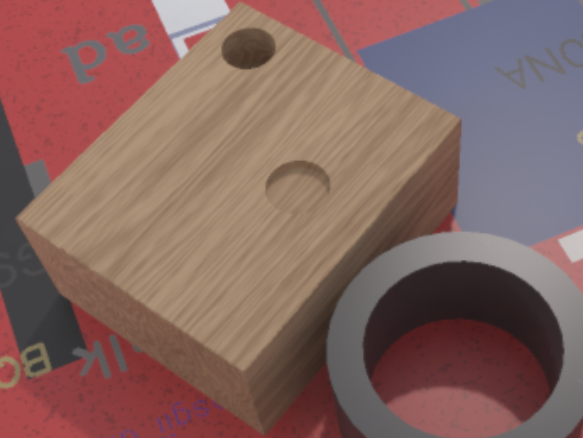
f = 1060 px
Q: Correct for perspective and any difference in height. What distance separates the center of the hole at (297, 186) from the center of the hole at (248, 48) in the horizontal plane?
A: roughly 8 centimeters
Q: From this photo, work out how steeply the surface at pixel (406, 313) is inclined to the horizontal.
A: roughly 90 deg
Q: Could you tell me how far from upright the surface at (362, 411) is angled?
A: roughly 90 deg
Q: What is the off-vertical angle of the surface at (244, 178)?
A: roughly 90 deg
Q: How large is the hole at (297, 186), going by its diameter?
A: roughly 3 centimeters
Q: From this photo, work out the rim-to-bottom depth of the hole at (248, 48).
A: roughly 2 centimeters
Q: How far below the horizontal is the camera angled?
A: roughly 55 deg
